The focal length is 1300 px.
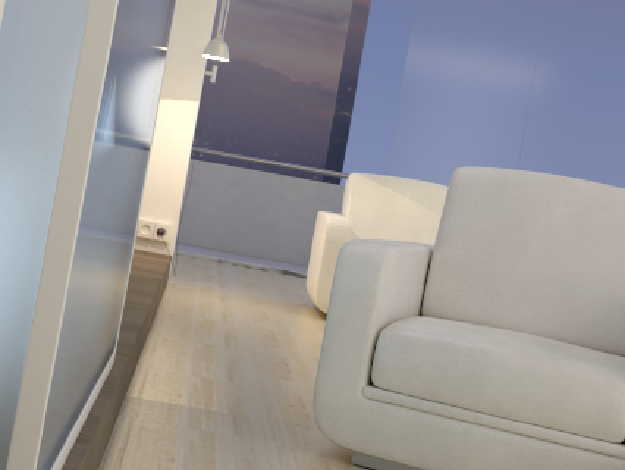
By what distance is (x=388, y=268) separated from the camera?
11.5ft

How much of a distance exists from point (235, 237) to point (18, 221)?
32.1 feet

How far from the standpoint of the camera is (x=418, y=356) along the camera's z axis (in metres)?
3.44

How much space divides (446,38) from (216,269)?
2.66m

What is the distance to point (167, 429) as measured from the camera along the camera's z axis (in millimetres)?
3481

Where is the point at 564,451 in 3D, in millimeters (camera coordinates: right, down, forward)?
(604, 521, 3351)

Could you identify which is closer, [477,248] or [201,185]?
[477,248]

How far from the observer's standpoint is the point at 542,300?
3.91m

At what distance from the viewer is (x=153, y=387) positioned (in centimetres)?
408

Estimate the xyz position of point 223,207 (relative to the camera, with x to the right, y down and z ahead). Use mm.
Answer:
(-776, -235, 11424)

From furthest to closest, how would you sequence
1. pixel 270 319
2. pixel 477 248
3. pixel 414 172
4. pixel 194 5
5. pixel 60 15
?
1. pixel 414 172
2. pixel 194 5
3. pixel 270 319
4. pixel 477 248
5. pixel 60 15

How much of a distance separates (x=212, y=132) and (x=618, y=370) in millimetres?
12894

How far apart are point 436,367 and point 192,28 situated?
4630 millimetres

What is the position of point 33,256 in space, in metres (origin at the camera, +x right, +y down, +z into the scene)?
(-0.36, 0.03, 1.67)

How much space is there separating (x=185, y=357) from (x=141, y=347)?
0.96 ft

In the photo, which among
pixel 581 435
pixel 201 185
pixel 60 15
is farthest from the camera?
pixel 201 185

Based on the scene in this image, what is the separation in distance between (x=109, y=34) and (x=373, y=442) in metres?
2.02

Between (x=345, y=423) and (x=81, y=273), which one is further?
(x=345, y=423)

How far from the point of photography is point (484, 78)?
34.3 feet

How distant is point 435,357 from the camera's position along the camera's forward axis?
11.2ft

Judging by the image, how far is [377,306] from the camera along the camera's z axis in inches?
137

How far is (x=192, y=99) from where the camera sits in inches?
303
